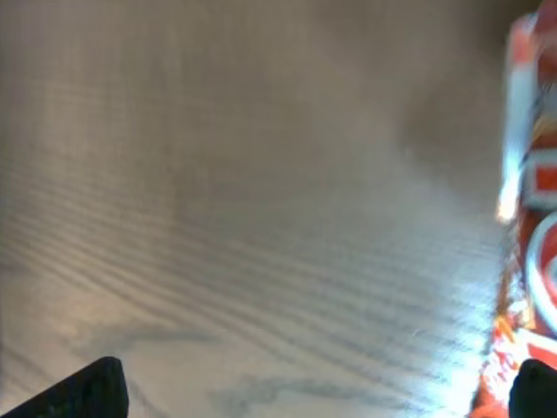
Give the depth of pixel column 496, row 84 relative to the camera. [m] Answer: 0.148 m
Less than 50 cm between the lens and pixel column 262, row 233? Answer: Yes
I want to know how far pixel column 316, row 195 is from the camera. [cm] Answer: 19.0 cm
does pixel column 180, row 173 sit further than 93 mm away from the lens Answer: Yes
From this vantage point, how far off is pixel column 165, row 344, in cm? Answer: 25.1 cm
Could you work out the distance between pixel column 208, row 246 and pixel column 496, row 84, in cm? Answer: 14.0 cm
